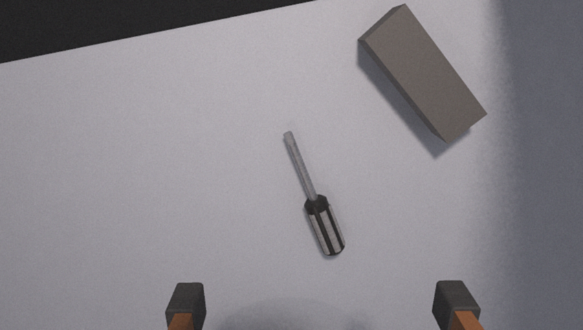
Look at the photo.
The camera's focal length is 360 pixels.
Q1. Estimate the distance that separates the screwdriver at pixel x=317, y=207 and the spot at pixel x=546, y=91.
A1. About 0.215 m.

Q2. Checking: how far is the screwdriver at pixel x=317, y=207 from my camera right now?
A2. About 0.317 m.

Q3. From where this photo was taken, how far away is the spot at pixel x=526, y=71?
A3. About 0.298 m.

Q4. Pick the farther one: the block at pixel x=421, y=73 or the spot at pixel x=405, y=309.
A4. The spot at pixel x=405, y=309.

